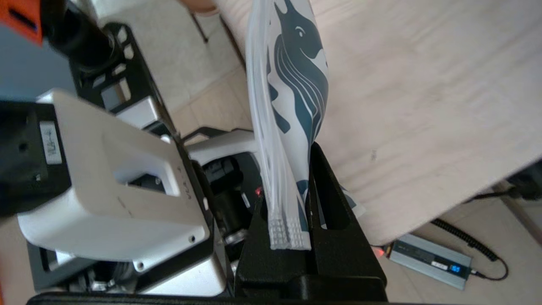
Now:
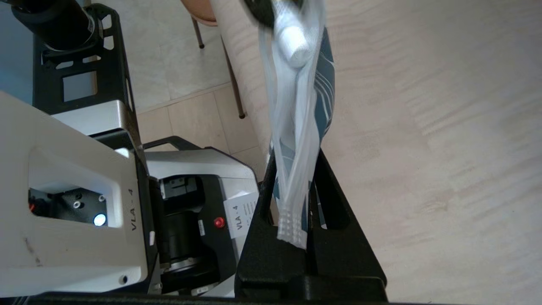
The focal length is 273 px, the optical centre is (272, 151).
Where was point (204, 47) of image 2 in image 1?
[208, 41]
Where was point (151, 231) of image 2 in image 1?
[204, 198]
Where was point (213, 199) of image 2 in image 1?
[250, 174]
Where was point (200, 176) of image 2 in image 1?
[234, 156]
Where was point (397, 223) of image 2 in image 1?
[400, 120]
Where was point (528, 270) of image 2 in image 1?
[520, 130]
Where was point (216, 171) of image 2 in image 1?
[247, 148]
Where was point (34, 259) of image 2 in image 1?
[127, 212]
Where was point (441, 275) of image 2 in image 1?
[445, 153]
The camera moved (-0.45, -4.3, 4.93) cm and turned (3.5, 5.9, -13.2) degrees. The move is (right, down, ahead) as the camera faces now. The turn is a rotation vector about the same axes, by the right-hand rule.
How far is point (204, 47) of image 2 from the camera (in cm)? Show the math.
Match in image 1: (208, 41)
Lens distortion: small
Without the rotation = (208, 41) rotated by (-3.5, -5.9, 13.2) degrees = (205, 43)
Parallax in y = 43 − 47 = -4 px, too small to triangulate
Depth by eye ≈ 124.4 cm
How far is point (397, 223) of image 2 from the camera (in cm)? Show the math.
Match in image 1: (400, 120)
Lens distortion: small
Without the rotation = (400, 120) rotated by (-3.5, -5.9, 13.2) degrees = (369, 163)
Parallax in y = 163 − 223 = -60 px
Pixels from centre = 163 − 151 = 12 px
Depth = (focal length × move down − pixels from centre × move ahead) ÷ parallax = (273 × (-4.3) − 12 × 4.93) ÷ (-60) = (-1173.9 − 59.16) ÷ (-60) = -1233.06 ÷ (-60) = 20.6 cm
